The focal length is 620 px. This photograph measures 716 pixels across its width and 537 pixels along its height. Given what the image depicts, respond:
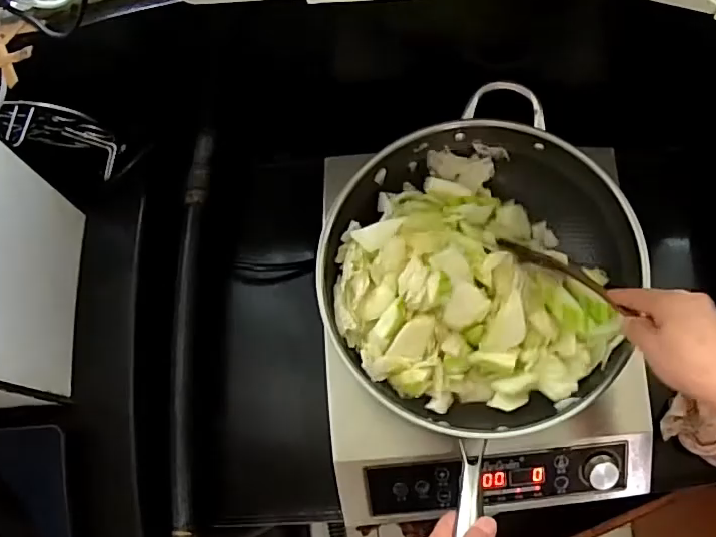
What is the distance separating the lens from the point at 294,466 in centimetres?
111.6

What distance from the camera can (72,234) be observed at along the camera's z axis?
0.69m

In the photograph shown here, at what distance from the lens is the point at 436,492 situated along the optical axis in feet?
2.04

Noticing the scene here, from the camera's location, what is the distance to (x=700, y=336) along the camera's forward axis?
41.1cm

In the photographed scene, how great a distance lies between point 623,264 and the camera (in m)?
0.62

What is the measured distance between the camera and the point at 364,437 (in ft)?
2.07

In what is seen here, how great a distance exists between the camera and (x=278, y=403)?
1.12m
